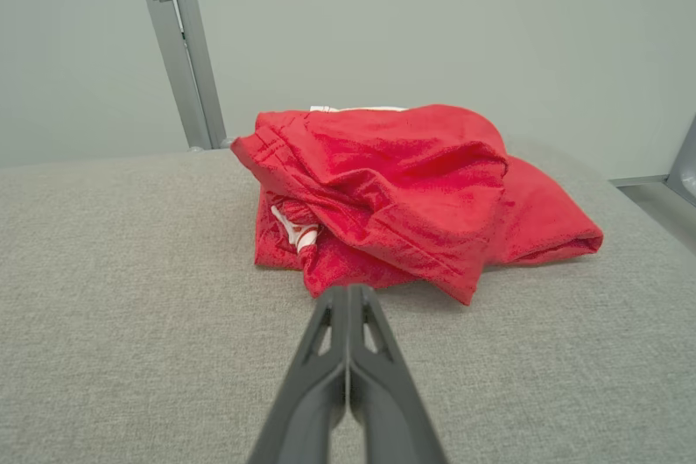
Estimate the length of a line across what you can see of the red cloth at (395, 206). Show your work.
Real span ≈ 19.6 cm
Edges: (257, 212), (571, 199)
Span in the image = sqrt((571 - 257)^2 + (212 - 199)^2) = 314 px
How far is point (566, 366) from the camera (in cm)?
20.3
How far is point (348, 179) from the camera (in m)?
0.24
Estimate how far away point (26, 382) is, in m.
0.21
